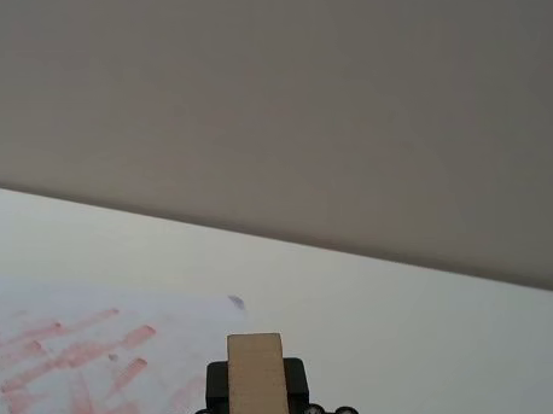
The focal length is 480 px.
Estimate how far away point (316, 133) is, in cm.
32.1
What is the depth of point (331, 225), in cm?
36.7
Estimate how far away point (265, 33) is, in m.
0.29
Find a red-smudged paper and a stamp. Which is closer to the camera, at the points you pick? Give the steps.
Red-smudged paper: at (16, 374), depth ≈ 28.9 cm
Stamp: at (258, 413), depth ≈ 14.5 cm
Depths: 14.5 < 28.9
Answer: stamp
